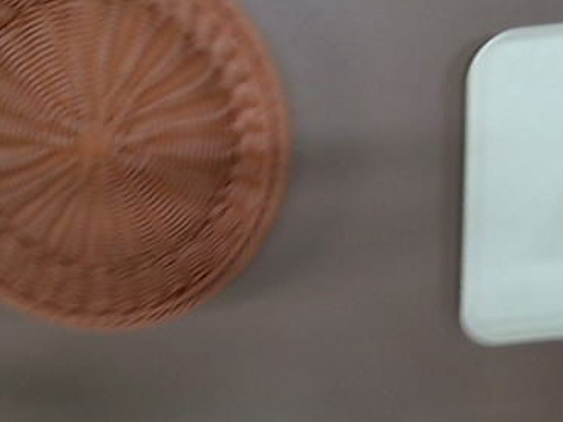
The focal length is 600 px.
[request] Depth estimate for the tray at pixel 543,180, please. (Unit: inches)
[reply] 20.5in
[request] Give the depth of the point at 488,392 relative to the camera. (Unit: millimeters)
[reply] 577mm
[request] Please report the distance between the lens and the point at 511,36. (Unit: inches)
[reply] 19.1in
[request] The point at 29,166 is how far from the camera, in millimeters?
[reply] 471mm
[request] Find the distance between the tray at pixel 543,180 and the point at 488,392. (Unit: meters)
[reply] 0.206m
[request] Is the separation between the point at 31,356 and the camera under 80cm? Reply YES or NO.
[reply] YES
